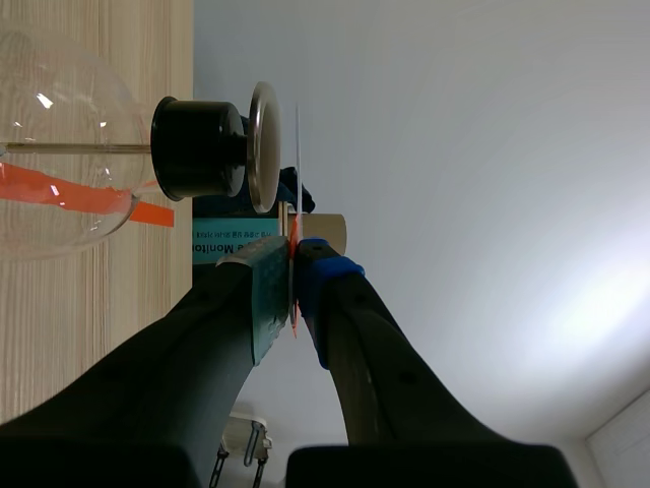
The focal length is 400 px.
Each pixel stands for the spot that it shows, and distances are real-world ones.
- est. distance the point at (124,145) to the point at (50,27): 18.2 centimeters.
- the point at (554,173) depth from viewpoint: 108.5 centimeters.
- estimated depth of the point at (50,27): 25.1 centimeters.
